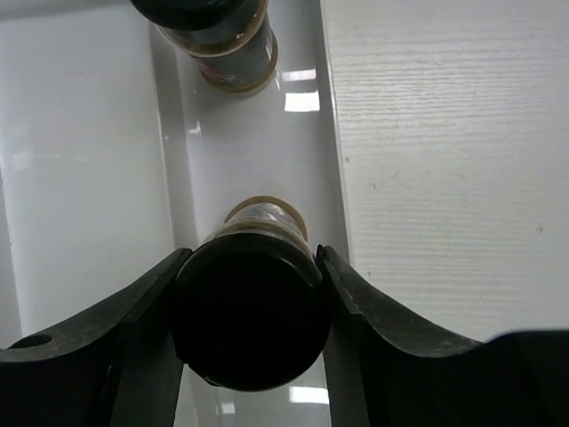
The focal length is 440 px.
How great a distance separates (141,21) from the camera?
21.9cm

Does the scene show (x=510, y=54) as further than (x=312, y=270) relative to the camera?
Yes

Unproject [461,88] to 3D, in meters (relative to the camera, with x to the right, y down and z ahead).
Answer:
(0.088, -0.062, 0.219)

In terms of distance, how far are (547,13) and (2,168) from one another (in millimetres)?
288

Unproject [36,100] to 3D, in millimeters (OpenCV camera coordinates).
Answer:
(-130, -59, 223)

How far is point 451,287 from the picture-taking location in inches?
8.83

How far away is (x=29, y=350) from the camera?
0.215 ft

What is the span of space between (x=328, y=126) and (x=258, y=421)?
15.5 cm

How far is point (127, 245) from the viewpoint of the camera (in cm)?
22.6

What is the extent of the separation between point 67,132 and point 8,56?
0.05 metres

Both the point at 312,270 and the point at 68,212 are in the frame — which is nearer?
the point at 312,270

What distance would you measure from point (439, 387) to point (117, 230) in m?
0.21

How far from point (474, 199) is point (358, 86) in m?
0.08

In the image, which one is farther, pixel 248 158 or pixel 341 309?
pixel 248 158

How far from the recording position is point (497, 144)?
220 millimetres

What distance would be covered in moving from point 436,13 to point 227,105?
0.11 m

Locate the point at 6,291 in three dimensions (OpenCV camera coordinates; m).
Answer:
(-0.145, 0.041, 0.224)

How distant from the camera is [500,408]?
0.122 ft

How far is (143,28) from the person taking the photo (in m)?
0.22

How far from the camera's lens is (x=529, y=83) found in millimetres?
218

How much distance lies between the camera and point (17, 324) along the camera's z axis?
22.9 centimetres
